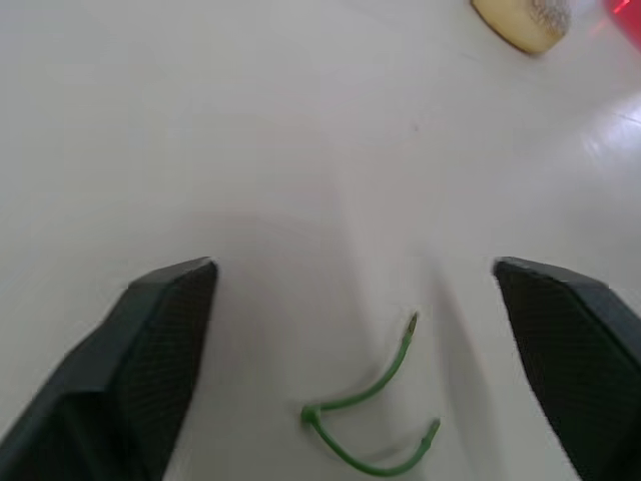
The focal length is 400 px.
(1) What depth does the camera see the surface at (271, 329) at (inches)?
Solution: 4 inches.
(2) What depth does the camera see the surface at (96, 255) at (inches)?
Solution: 3 inches.
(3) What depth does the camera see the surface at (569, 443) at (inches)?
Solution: 3 inches.
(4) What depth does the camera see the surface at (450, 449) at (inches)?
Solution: 4 inches.
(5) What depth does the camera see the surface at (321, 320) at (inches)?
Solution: 4 inches.
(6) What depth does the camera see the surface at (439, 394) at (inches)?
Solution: 4 inches.
